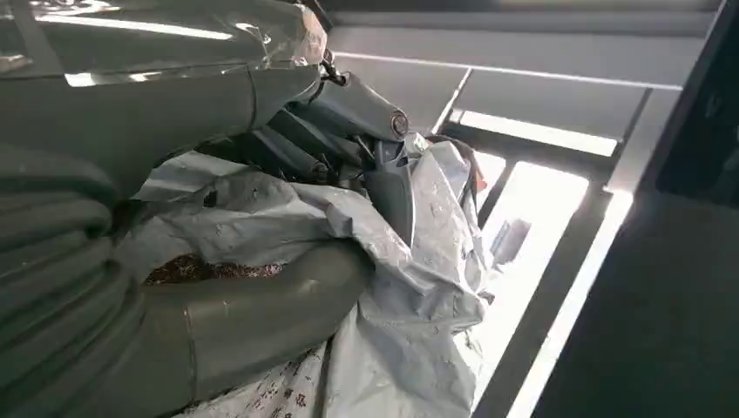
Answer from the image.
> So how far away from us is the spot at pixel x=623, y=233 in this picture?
Around 15.3 centimeters.
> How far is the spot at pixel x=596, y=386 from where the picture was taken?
Around 13.8 centimeters.
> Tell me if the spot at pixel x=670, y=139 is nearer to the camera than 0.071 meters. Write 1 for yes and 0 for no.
0
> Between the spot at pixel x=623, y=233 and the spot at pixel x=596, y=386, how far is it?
Around 6.1 centimeters.
